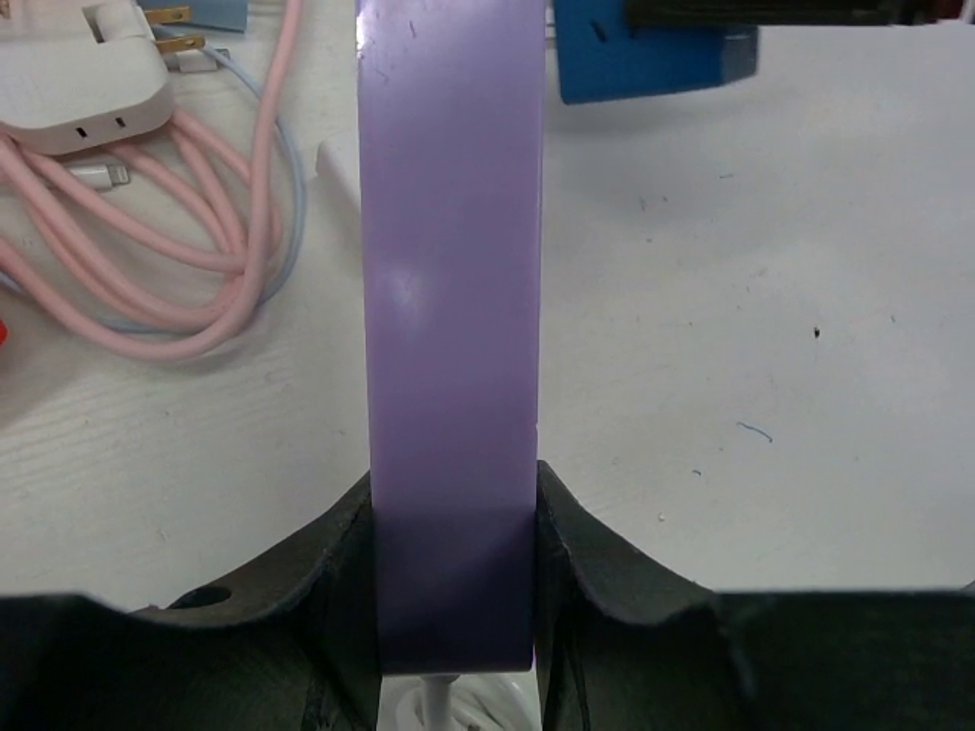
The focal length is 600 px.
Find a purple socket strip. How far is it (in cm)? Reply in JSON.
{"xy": [451, 69], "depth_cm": 9.6}
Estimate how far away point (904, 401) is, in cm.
35.5
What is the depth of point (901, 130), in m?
0.396
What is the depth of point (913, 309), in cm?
37.1
